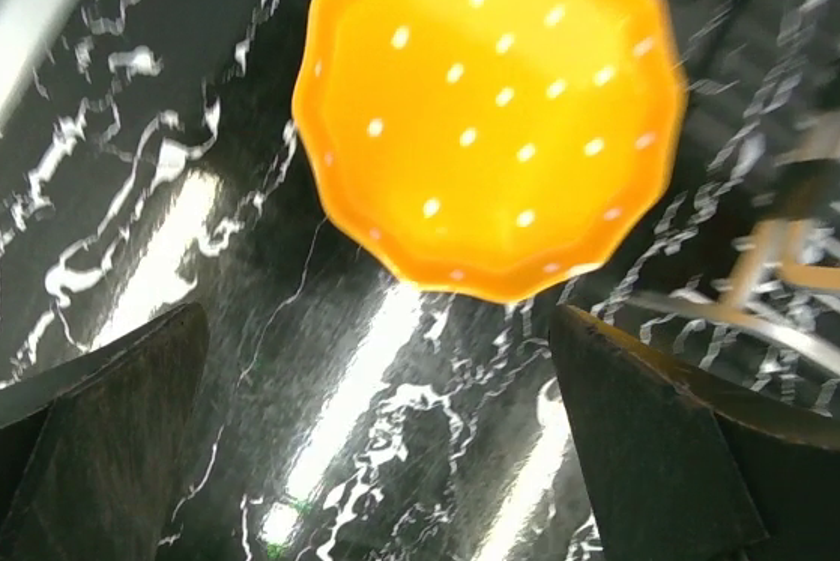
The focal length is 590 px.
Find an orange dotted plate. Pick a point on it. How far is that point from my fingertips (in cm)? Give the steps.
Where the fingertips would meet: at (382, 321), depth ≈ 14.9 cm
Orange dotted plate: at (489, 92), depth ≈ 29.8 cm
Forward = object depth − fingertip depth = 29.8 − 14.9 = 14.9 cm
Right of the fingertips ≈ 5.2 cm
Down from the fingertips ≈ -9.7 cm
Total distance = √(forward² + right² + down²) = √(14.9² + 5.2² + (-9.7)²) = 18.5 cm
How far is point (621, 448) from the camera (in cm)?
10.5
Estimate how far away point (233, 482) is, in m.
0.301
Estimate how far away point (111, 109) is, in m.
0.277
